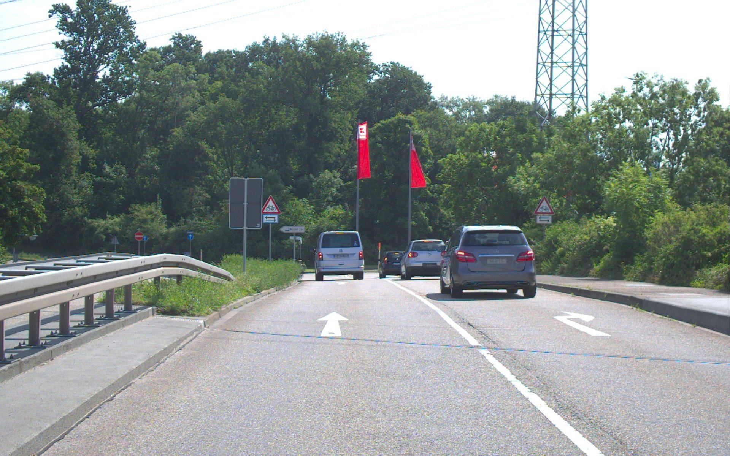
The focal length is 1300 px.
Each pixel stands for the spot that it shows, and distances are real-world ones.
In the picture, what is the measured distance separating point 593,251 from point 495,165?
96.0ft

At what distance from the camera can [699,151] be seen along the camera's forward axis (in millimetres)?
54838

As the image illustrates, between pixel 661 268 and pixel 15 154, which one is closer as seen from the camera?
pixel 661 268

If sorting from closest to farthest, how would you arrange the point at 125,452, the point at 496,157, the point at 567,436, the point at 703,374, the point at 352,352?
the point at 125,452, the point at 567,436, the point at 703,374, the point at 352,352, the point at 496,157

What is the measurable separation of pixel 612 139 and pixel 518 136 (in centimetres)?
1410

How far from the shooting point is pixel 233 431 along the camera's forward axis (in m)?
9.41

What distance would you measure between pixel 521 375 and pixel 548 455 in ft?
14.5

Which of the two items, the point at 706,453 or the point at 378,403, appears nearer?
the point at 706,453

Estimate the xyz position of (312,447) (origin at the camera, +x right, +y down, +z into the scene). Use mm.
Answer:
(-335, 1497, 8776)

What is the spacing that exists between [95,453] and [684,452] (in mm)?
3874

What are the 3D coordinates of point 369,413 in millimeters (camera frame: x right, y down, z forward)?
(54, 1500, 10332)

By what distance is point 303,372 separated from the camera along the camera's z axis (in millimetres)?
13162

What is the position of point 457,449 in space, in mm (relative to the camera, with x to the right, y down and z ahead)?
(643, 1518, 8810)

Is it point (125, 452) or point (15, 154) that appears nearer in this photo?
point (125, 452)

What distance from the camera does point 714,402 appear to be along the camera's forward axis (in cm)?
1102

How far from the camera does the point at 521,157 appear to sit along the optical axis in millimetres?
70195

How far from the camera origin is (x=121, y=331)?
15.4m

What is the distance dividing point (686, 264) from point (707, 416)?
21.5 meters

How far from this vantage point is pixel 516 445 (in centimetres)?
898

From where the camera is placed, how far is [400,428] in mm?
9609

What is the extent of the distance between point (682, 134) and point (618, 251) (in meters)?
16.4

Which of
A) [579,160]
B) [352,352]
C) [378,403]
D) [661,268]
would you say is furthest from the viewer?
[579,160]

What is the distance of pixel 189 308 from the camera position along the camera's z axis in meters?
18.5
